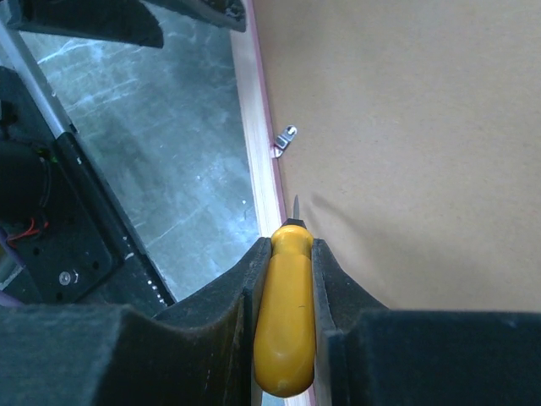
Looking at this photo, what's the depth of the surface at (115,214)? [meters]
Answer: roughly 0.285 m
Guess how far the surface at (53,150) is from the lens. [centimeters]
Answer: roughly 29.6 cm
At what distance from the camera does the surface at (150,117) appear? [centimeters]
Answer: roughly 27.9 cm
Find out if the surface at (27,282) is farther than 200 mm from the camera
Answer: yes
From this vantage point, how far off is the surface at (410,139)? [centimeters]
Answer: roughly 20.2 cm
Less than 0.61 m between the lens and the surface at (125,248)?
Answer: yes
